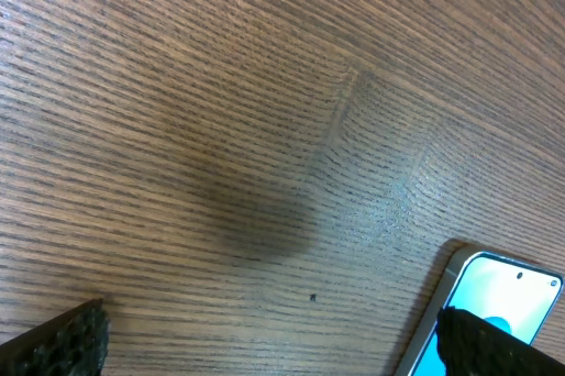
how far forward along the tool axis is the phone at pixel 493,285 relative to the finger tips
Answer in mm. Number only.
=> 46
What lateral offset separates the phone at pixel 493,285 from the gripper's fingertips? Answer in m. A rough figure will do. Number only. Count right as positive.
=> 0.09
